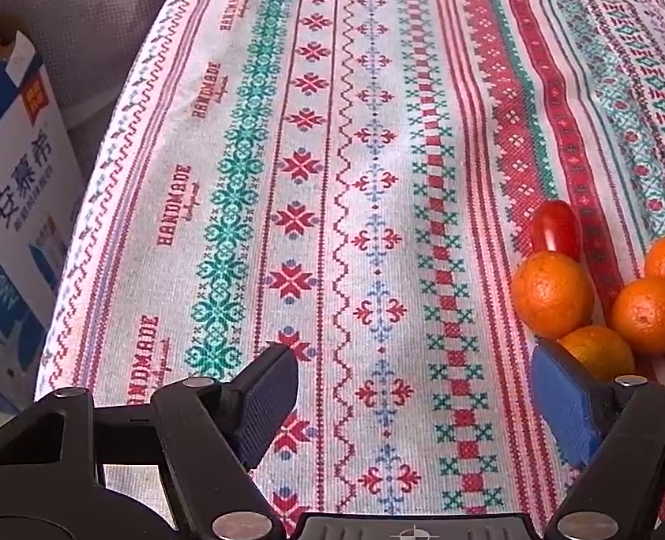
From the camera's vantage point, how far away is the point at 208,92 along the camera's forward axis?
270 mm

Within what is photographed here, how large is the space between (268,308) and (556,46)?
0.227 metres

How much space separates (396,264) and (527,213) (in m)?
0.065

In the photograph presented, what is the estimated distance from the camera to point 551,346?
0.444 feet

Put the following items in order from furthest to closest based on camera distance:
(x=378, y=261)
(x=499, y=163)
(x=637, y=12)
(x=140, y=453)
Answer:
(x=637, y=12) > (x=499, y=163) > (x=378, y=261) > (x=140, y=453)

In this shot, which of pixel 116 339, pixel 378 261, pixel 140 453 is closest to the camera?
pixel 140 453

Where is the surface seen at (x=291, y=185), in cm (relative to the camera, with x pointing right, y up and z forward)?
(-1.7, 3.5, 24.2)

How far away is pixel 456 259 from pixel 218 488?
0.547 feet

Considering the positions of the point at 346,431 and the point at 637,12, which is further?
the point at 637,12

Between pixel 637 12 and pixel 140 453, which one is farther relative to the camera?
pixel 637 12

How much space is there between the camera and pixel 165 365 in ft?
0.635

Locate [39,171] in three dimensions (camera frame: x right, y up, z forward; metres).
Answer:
(-0.264, 0.080, 0.477)

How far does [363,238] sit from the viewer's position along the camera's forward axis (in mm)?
222

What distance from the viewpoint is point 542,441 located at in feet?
0.592

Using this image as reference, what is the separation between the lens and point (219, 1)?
31.4 centimetres

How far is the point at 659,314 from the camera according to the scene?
182 millimetres

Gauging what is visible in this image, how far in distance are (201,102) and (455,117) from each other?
119mm

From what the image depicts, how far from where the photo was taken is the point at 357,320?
0.674ft

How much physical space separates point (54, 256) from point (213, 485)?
517 mm

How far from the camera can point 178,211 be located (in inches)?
9.04

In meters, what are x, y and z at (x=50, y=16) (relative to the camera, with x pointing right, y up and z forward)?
(-0.263, 0.218, 0.455)

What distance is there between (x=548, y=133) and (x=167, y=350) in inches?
7.69

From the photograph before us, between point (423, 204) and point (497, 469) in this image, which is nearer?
point (497, 469)
